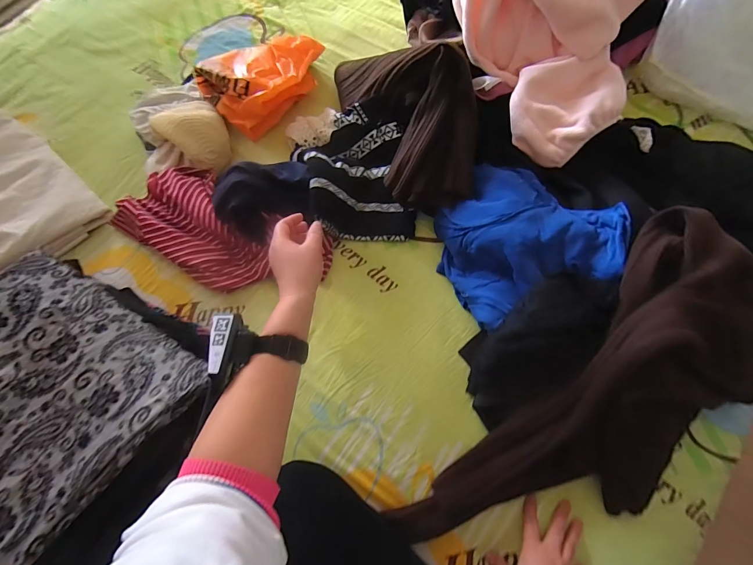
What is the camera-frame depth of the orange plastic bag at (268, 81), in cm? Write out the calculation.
Edge pixels: (226, 120), (312, 38)
Physical span across the view: about 23.3 cm
Span in the image = sqrt((312 - 226)^2 + (120 - 38)^2) = 119 px
Focal length: about 350 px
Distance from the camera = focal length * physical span / span in the image = 350 * 23.3 / 119 = 68.5 cm
